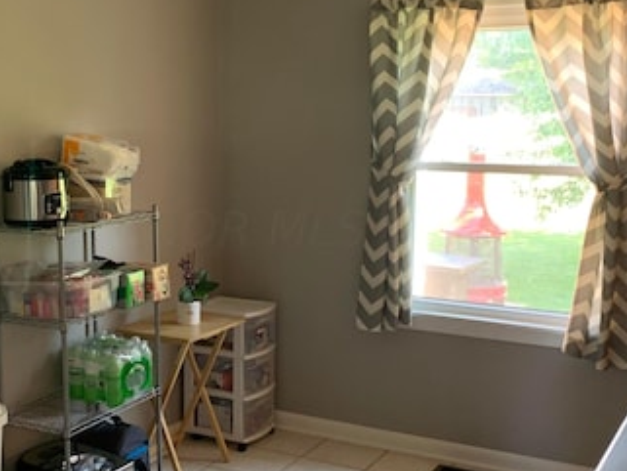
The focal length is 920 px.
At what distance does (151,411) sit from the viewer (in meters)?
4.36

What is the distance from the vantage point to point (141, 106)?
4088 mm

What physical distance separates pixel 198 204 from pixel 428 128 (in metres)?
1.19

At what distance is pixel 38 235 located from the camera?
3537mm

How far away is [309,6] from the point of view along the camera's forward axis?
4.40 metres

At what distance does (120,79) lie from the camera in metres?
3.94

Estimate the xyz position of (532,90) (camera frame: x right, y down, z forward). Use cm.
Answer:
(94, -62, 405)

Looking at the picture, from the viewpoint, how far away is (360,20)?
430 centimetres

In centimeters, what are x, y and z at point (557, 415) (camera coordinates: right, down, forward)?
(106, 78, 412)

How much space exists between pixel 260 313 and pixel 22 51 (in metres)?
1.69

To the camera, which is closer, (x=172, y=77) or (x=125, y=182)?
(x=125, y=182)

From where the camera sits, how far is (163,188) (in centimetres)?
428

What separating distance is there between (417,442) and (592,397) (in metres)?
0.84

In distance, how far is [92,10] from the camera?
3762mm

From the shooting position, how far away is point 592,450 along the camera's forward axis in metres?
4.07

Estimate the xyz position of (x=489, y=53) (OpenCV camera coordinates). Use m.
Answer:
(0.77, -0.80, 4.12)

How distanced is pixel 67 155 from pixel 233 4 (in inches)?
58.9

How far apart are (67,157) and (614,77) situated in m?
2.19

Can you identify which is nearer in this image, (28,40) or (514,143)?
(28,40)

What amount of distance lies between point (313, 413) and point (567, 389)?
1247 mm

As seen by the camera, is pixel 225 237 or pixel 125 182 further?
pixel 225 237
